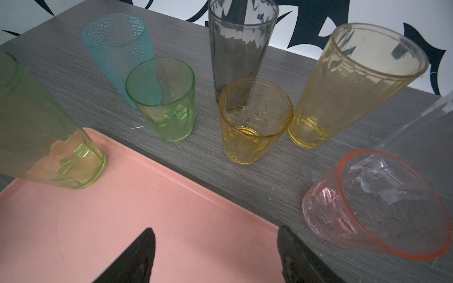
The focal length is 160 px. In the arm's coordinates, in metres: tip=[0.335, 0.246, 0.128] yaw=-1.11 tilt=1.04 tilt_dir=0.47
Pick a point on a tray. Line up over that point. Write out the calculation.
Tray: pixel (68, 231)
Where the gripper would land: (216, 242)
Gap right in the picture ≈ -0.181 m
Gap up in the picture ≈ 0.013 m
Picture right, in the arm's axes = (cos(yaw), sin(yaw)) = (cos(-1.11), sin(-1.11)) = (0.445, -0.896)
Picture up, in the arm's axes = (-sin(yaw), cos(yaw)) = (0.896, 0.445)
Move = gap right × picture right + gap up × picture up = -0.181 × (0.445, -0.896) + 0.013 × (0.896, 0.445) = (-0.069, 0.168) m
Goal = tip + move = (0.335, 0.246) + (-0.069, 0.168) = (0.266, 0.414) m
Length of the move = √((-0.069)² + 0.168²) = 0.182 m
Lined up already (within 0.02 m)? 0.182 ≥ 0.02, so no
